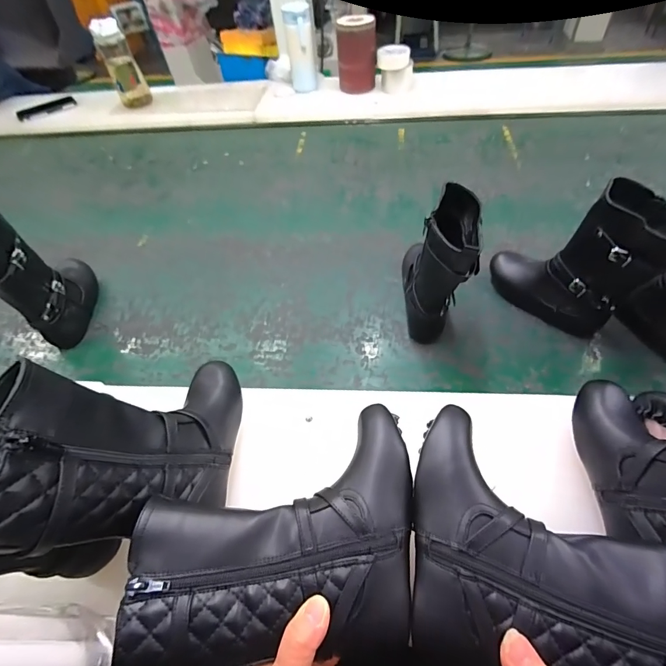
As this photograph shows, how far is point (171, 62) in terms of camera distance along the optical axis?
1.431m

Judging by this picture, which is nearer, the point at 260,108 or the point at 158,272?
the point at 158,272

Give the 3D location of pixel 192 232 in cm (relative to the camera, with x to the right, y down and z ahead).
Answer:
(-28.6, -20.5, 76.9)

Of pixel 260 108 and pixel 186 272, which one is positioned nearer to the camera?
pixel 186 272

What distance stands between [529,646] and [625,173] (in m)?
0.941

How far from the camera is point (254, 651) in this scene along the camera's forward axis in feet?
0.801

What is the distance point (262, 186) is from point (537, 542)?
838 millimetres

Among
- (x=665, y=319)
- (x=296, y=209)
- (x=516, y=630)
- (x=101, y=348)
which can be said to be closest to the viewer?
(x=516, y=630)

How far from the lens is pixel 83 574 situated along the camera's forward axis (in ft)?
1.084

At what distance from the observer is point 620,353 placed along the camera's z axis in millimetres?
503

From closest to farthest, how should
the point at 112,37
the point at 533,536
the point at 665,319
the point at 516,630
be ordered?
the point at 516,630 < the point at 533,536 < the point at 665,319 < the point at 112,37

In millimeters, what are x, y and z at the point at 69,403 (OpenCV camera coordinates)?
(-184, 49, 264)

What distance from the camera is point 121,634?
235 mm

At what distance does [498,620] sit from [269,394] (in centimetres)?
30.4

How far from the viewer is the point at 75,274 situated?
66.5 centimetres

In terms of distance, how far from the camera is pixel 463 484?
0.278 metres

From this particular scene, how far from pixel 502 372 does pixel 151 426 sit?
0.430 m

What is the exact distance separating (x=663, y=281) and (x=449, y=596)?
494 millimetres

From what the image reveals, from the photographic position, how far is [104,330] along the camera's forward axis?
0.627 metres

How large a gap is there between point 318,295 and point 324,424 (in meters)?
0.262

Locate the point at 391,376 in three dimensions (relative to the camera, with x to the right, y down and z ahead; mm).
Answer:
(82, 61, 508)

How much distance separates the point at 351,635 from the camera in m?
0.478

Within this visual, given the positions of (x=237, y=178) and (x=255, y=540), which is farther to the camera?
(x=237, y=178)
